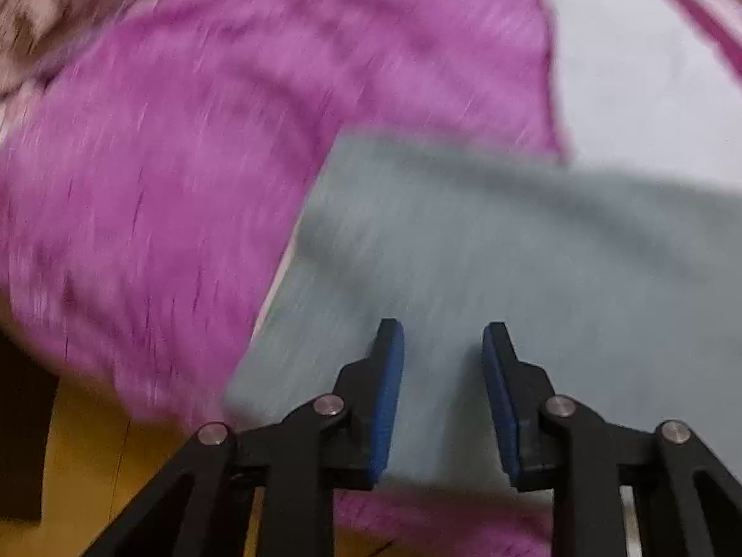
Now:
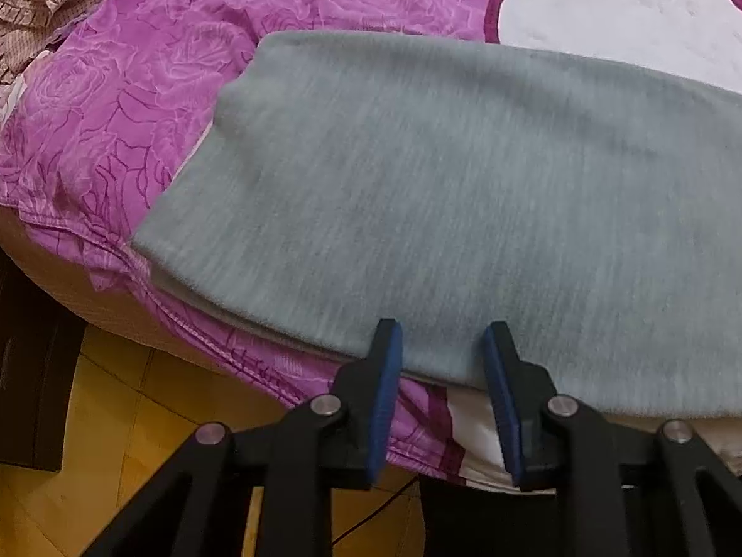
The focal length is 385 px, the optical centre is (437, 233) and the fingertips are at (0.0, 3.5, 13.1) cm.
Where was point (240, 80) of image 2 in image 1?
[321, 195]
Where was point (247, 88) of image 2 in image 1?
[333, 208]
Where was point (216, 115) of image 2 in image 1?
[302, 235]
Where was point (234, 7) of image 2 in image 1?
[270, 75]
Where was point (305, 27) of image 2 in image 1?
[365, 118]
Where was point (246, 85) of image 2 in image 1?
[331, 204]
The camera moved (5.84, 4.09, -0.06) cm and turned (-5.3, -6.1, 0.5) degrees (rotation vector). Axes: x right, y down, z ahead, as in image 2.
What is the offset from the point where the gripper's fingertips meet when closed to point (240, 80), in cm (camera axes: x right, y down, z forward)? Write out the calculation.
Match in image 1: (321, 195)
Lens distortion: too large to triangulate
Estimated depth ≈ 15.2 cm
Right of the camera ≈ -9.1 cm
Down from the camera ≈ -7.1 cm
Offset = (right, down, depth) - fingertips = (-9.1, -7.1, 15.2) - (0.0, 3.5, 13.1) = (-9.1, -10.6, 2.1) cm
Between the fingers? no
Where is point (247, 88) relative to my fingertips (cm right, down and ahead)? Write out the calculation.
Match in image 1: (333, 208)
Lens distortion: too large to triangulate
Estimated depth ≈ 14.9 cm
Right of the camera ≈ -8.5 cm
Down from the camera ≈ -6.5 cm
Offset = (right, down, depth) - fingertips = (-8.5, -6.5, 14.9) - (0.0, 3.5, 13.1) = (-8.5, -10.0, 1.8) cm
Between the fingers? no
